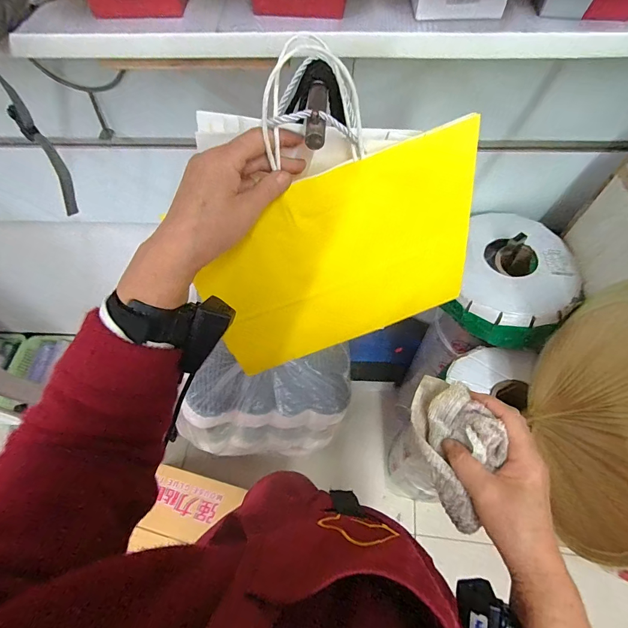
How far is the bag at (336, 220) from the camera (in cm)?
40.9
